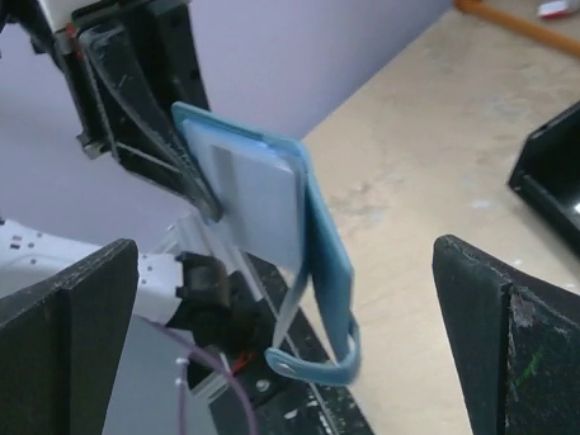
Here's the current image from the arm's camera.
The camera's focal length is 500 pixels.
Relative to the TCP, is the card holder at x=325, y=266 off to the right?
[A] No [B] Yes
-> [B]
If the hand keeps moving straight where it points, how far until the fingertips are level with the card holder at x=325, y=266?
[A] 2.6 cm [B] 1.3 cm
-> [A]
